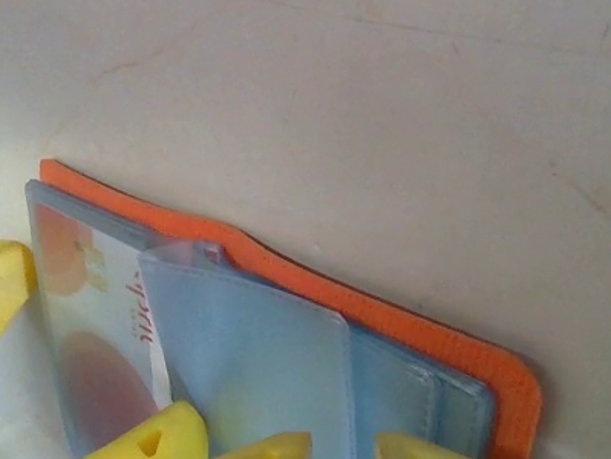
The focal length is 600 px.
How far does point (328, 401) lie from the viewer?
0.113 meters

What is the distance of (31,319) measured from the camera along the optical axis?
0.215m

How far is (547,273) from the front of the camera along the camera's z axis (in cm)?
8.7

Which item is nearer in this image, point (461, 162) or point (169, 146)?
point (461, 162)

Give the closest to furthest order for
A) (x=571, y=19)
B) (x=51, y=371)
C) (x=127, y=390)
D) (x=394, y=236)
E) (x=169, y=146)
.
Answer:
(x=571, y=19), (x=394, y=236), (x=169, y=146), (x=127, y=390), (x=51, y=371)

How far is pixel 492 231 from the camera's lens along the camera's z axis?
91 mm

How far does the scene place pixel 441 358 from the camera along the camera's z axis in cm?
10.0

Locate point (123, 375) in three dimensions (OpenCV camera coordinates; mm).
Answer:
(-48, 39, 160)

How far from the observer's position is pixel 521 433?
0.309ft

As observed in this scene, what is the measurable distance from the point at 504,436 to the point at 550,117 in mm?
52

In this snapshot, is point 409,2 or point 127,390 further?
point 127,390

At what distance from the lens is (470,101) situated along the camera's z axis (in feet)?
0.287

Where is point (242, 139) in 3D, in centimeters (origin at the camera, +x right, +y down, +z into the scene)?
(-1.2, -1.8, 12.0)

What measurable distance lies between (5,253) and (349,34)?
0.441ft

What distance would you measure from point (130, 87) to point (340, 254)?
6.5cm

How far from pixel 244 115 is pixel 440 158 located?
0.043 m

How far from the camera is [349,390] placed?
10.9 centimetres

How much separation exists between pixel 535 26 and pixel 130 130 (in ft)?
0.317

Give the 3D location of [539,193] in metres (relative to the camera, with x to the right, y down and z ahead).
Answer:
(0.034, -0.005, 0.085)

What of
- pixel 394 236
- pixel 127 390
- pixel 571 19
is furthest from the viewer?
pixel 127 390

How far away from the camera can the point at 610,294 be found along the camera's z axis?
82mm

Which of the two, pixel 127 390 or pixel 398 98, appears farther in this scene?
pixel 127 390
